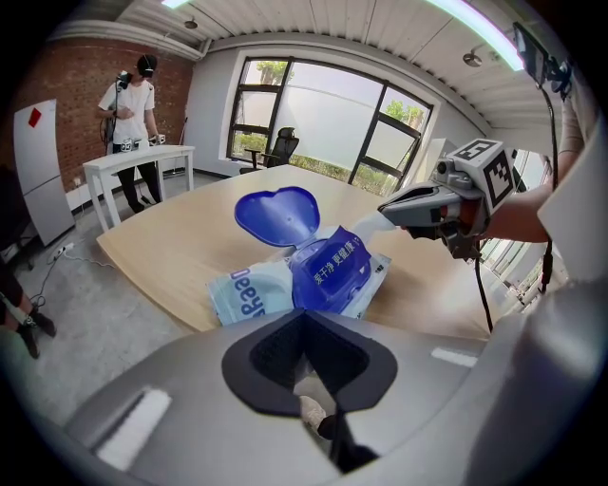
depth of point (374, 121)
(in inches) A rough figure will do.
Depth: 74 inches.
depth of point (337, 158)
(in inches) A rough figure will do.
Depth: 93 inches.
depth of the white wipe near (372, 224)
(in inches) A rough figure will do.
Depth: 7 inches.
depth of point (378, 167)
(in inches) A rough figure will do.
Depth: 91 inches.
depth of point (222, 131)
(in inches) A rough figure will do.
Depth: 86 inches.
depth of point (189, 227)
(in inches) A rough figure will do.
Depth: 7 inches.
